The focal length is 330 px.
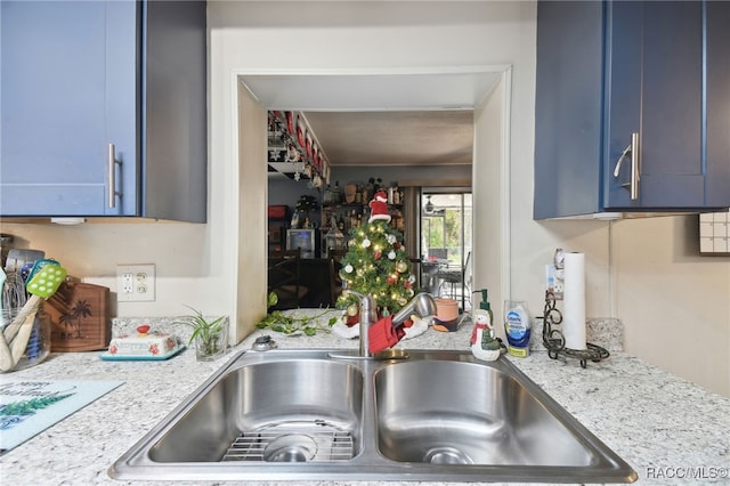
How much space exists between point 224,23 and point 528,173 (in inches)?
45.7

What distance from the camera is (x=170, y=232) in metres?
1.15

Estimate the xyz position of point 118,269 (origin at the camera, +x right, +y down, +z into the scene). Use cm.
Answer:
(-86, 9, 115)

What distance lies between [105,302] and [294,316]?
2.26 ft

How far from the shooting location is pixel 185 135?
1.03m

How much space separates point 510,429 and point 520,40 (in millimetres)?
1211

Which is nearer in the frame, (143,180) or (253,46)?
(143,180)

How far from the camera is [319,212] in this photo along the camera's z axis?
18.0 ft

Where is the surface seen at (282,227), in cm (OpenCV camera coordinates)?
(-135, -25, 541)

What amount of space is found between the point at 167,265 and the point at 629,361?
153 cm

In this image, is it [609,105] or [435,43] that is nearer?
[609,105]

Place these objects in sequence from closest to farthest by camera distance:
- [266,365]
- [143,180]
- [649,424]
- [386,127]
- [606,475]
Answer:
[606,475] < [649,424] < [143,180] < [266,365] < [386,127]

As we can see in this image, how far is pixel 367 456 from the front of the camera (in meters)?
0.60

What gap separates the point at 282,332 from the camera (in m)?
1.28

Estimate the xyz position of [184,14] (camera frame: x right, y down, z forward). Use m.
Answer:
(-0.55, -0.69, 1.01)

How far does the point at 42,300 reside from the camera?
102cm

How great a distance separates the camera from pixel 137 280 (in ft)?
3.78

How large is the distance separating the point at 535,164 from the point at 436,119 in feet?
7.55

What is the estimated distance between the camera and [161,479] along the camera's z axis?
544mm

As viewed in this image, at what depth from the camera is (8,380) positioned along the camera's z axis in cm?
89

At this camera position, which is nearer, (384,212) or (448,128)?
(384,212)

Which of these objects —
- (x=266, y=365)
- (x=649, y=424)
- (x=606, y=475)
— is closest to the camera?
(x=606, y=475)

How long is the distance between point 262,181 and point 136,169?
646 millimetres
